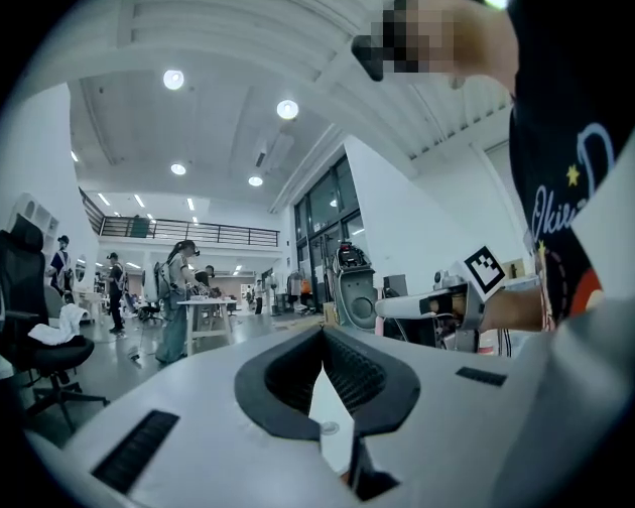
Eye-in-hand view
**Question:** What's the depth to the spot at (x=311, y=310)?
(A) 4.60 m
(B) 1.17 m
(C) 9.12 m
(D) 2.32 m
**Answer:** (A)

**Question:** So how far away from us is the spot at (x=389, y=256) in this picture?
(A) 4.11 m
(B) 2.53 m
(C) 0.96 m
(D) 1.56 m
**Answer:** (B)

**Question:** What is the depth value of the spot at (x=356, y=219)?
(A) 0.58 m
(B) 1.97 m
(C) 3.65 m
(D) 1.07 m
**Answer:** (C)

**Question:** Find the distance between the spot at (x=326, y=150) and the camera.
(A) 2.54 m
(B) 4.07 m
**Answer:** (B)

